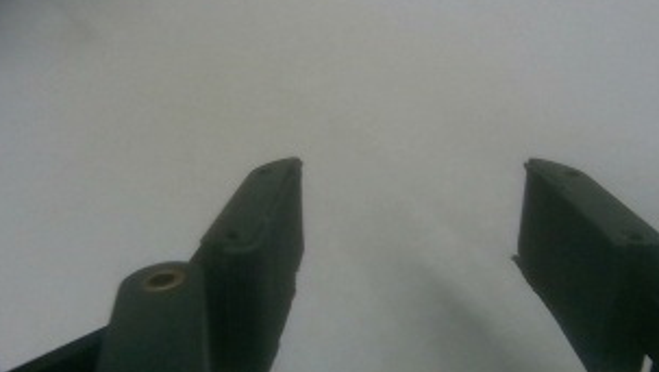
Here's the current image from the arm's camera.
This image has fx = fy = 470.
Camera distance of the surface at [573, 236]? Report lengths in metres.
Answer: 0.079 metres from the camera.
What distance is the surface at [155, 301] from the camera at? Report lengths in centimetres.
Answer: Around 6.6 centimetres.
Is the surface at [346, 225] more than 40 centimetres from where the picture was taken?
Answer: No
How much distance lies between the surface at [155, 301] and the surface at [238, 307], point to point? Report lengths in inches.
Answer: Best guess: 0.5 inches.
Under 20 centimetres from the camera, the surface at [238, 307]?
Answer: Yes
